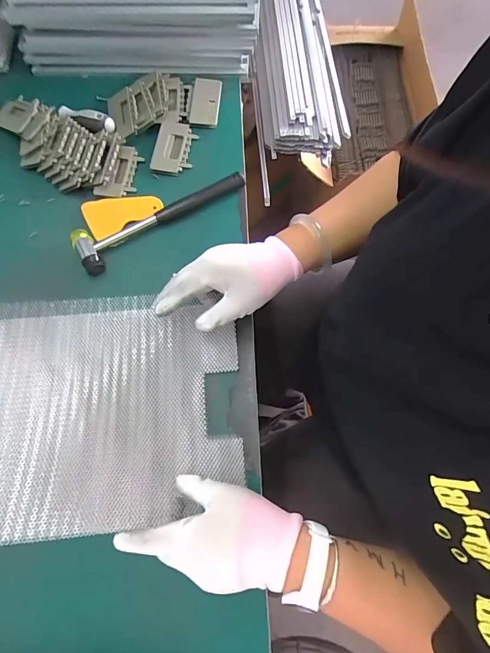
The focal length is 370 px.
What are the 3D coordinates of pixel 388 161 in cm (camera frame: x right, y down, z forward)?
(16.7, -19.2, 42.6)

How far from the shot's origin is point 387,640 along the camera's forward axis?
1.005 feet

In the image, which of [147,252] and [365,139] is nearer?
[147,252]

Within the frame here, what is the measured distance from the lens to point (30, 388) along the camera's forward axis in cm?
39.9

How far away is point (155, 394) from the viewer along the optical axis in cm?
42.1

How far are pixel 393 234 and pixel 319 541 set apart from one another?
0.887 feet

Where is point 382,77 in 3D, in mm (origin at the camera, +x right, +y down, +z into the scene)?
(383, -695, 1021)

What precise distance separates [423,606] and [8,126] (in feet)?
2.459

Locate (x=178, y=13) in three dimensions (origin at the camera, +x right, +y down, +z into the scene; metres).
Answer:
(-0.091, -0.427, 0.499)

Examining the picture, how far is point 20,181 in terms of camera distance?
20.45 inches

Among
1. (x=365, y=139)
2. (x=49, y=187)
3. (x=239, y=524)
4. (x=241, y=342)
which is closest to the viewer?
(x=239, y=524)

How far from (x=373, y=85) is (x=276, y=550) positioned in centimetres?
116.3

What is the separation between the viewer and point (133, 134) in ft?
1.706

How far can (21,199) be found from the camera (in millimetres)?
510

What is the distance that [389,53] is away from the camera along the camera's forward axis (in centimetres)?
106.0

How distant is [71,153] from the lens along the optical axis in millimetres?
499

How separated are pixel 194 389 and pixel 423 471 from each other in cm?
25.7

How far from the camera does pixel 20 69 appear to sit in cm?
58.5

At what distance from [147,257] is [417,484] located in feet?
1.428

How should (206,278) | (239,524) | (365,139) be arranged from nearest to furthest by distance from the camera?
(239,524) < (206,278) < (365,139)

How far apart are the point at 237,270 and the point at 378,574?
31.0cm

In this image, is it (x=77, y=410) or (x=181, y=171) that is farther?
(x=181, y=171)

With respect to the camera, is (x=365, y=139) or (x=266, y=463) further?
(x=365, y=139)
